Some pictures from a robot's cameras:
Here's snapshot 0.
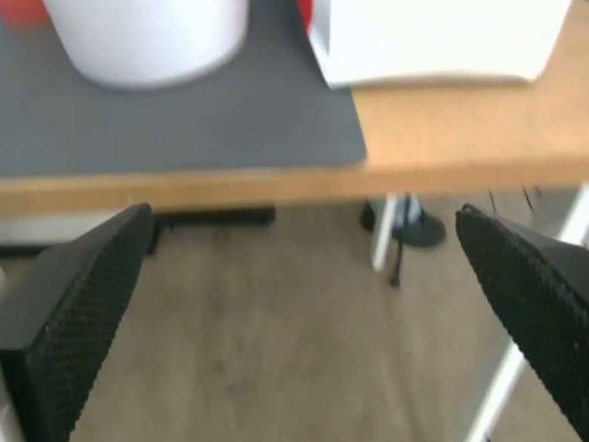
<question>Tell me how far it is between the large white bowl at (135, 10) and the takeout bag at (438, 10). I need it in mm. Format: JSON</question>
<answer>{"value_mm": 251}</answer>
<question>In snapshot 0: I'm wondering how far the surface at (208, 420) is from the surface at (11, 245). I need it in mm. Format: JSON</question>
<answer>{"value_mm": 913}</answer>
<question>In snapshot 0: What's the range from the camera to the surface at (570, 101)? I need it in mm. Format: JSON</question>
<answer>{"value_mm": 339}</answer>
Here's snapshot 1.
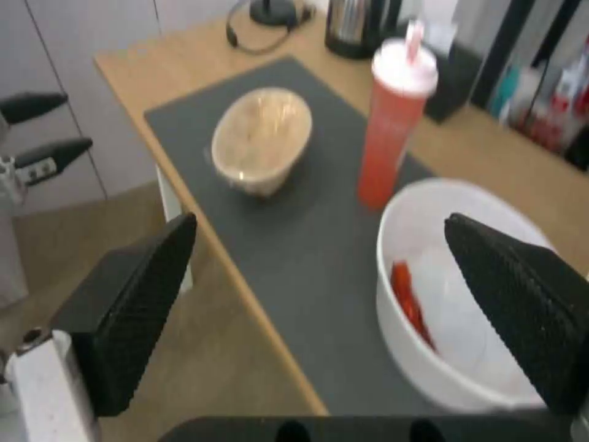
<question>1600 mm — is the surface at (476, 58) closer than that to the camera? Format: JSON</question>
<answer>{"value": true}</answer>
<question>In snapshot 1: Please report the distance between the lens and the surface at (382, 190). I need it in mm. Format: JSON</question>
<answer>{"value_mm": 495}</answer>
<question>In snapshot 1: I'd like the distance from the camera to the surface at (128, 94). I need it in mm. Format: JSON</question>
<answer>{"value_mm": 643}</answer>
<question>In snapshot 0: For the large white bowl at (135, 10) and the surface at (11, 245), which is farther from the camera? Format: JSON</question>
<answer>{"value": "surface at (11, 245)"}</answer>
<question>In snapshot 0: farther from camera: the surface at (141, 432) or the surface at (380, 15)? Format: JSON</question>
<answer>{"value": "surface at (141, 432)"}</answer>
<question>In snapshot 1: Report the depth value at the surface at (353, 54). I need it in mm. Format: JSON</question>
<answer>{"value_mm": 803}</answer>
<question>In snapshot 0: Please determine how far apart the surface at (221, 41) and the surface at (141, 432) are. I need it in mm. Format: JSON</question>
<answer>{"value_mm": 861}</answer>
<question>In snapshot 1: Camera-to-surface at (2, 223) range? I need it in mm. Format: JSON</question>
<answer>{"value_mm": 1248}</answer>
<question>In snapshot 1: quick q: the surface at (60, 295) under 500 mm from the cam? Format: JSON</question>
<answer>{"value": false}</answer>
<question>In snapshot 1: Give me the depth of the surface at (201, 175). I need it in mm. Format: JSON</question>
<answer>{"value_mm": 530}</answer>
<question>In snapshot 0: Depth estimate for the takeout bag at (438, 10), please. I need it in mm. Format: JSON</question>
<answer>{"value_mm": 311}</answer>
